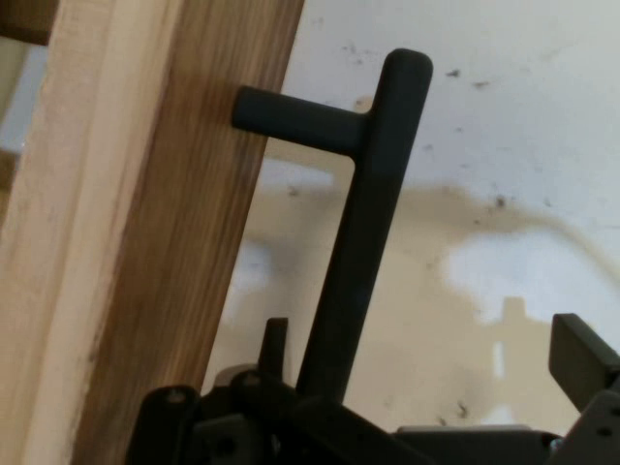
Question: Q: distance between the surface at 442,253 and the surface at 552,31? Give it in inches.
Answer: 3.9

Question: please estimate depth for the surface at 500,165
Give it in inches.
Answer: 9.3

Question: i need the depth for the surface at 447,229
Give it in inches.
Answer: 9.4

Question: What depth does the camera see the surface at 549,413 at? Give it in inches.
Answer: 9.1

